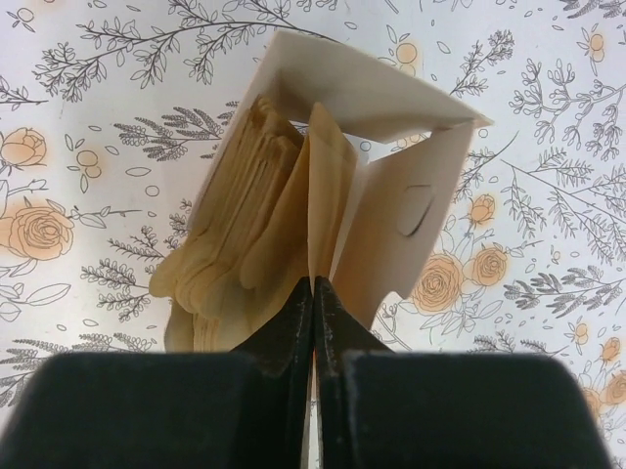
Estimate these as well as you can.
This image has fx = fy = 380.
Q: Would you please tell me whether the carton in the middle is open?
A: Yes, it is open.
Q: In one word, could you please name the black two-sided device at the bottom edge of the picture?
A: Gripper
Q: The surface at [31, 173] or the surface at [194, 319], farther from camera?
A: surface at [31, 173]
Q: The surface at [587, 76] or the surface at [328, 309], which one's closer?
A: surface at [328, 309]
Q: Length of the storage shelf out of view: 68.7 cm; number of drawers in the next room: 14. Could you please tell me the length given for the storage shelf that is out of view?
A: The storage shelf's length is given as 68.7 cm.
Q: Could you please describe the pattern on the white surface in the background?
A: It has a pattern of orange flowers and dark outlined leafy sprigs.
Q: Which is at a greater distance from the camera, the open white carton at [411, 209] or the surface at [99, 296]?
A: surface at [99, 296]
